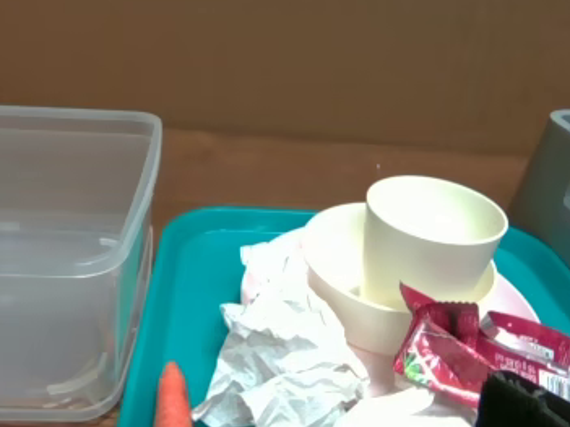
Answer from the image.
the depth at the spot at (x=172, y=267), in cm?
Roughly 38.0 cm

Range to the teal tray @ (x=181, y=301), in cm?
Roughly 35.3 cm

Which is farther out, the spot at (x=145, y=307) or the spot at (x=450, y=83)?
The spot at (x=450, y=83)

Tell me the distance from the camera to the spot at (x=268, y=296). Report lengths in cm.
Roughly 28.0 cm

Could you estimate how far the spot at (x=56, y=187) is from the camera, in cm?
Roughly 39.2 cm

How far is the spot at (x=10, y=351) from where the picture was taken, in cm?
Roughly 24.7 cm

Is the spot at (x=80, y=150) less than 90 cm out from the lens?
Yes

